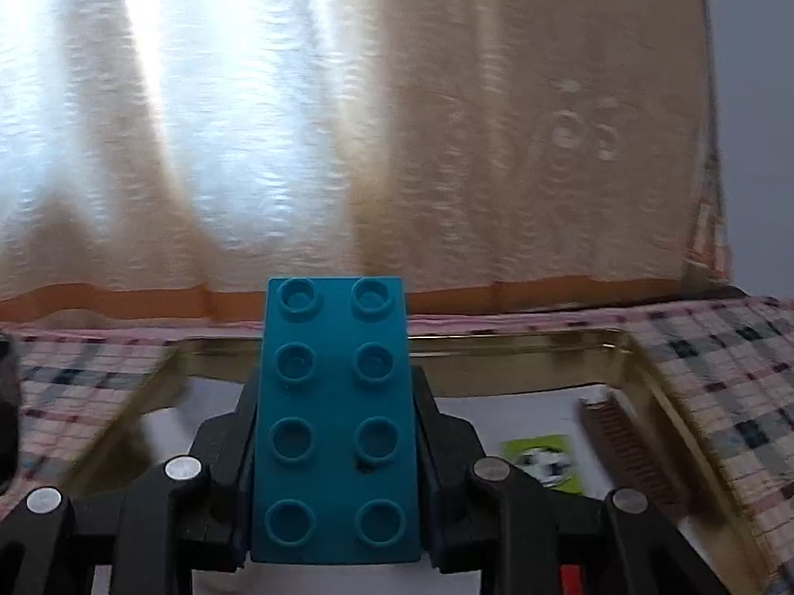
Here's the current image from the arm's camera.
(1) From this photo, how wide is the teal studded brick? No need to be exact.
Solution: 3 centimetres
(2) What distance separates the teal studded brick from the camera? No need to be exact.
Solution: 9 centimetres
